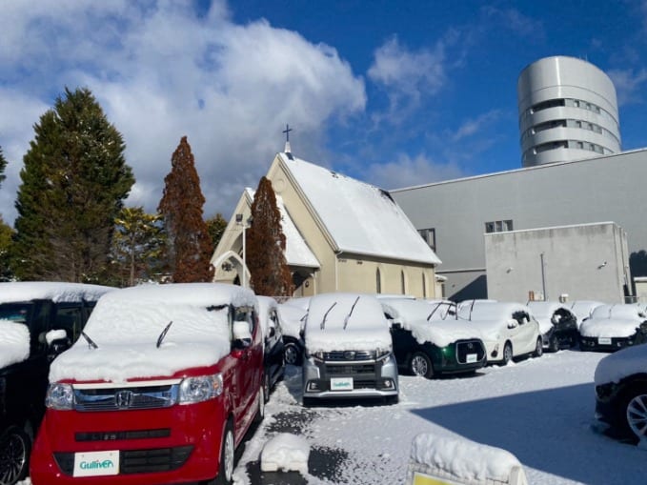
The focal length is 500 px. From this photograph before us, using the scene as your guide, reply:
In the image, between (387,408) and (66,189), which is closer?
(387,408)

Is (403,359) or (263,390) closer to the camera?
(263,390)

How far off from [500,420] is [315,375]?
3.05 m

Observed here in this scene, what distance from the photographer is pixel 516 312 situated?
15.0 m

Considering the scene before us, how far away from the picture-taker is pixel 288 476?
5586 millimetres

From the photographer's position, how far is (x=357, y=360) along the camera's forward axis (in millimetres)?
8710

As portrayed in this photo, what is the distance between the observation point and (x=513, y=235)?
3764cm

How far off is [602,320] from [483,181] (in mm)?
29672

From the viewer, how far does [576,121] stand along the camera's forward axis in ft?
255

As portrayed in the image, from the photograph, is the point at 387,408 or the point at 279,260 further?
the point at 279,260

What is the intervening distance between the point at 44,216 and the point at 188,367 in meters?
24.3

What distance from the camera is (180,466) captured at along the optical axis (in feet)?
14.6

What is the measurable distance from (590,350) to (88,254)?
22.9 metres

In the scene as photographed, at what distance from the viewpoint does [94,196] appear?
86.2 ft

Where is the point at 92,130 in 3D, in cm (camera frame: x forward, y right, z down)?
(2725, -1253, -611)

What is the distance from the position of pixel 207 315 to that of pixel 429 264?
3381cm

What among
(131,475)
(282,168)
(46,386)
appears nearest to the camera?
(131,475)

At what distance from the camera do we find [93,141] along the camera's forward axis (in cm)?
2673

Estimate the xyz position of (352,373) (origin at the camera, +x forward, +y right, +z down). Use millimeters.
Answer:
(8671, 496, 2260)

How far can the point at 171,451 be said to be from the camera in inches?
176

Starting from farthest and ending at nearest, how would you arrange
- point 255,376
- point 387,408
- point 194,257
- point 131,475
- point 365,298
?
point 194,257 > point 365,298 > point 387,408 > point 255,376 > point 131,475

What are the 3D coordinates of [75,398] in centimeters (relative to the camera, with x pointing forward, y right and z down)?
(462, -228, 144)

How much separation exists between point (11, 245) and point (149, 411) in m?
25.9
